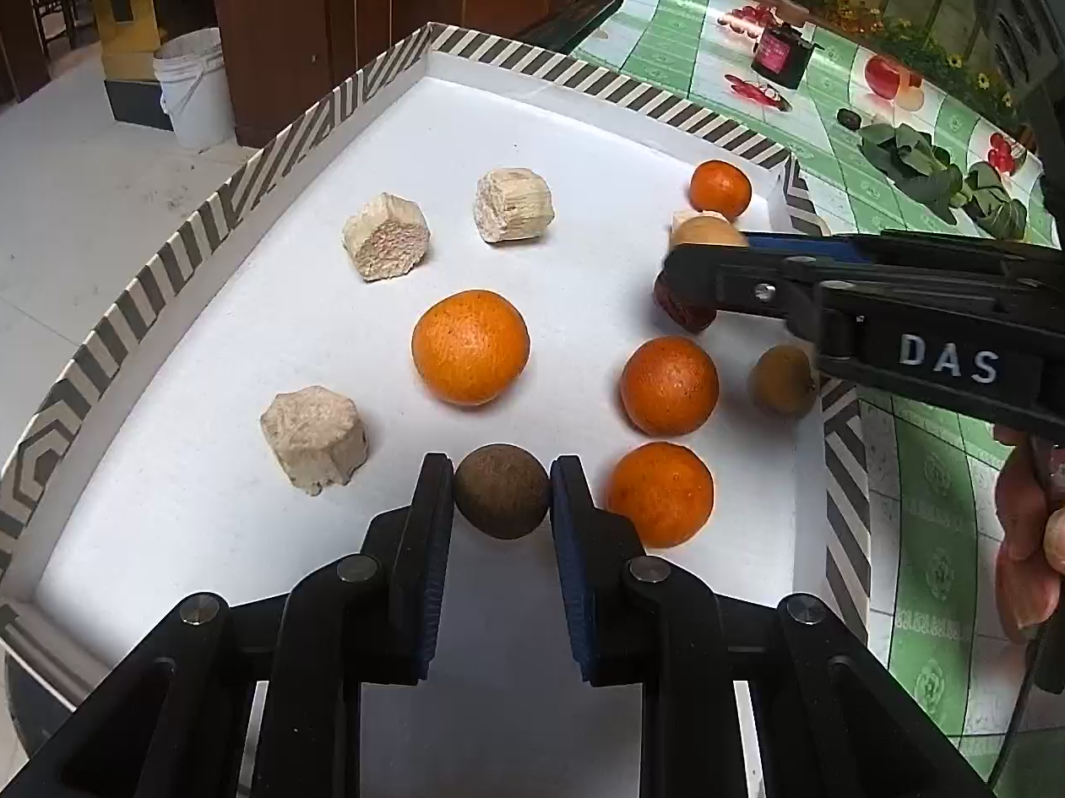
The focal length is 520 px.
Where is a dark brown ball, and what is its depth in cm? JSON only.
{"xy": [501, 491], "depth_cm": 11.4}
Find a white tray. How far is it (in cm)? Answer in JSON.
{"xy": [589, 136], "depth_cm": 26.9}
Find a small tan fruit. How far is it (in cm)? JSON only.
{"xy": [781, 381], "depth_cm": 16.9}
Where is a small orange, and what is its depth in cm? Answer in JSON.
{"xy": [720, 188], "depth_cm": 23.0}
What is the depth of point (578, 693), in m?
0.113
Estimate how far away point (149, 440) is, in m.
0.131
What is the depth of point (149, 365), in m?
0.137
